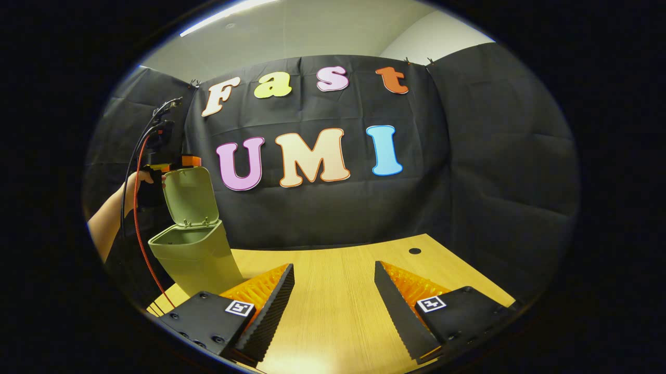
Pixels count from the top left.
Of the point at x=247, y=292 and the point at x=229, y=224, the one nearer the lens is the point at x=247, y=292.
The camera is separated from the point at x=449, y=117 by 75.7cm.
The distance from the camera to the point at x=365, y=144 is 83.1cm.
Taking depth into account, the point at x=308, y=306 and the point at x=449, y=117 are 131.9cm apart.
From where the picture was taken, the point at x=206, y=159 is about 85.8cm away.
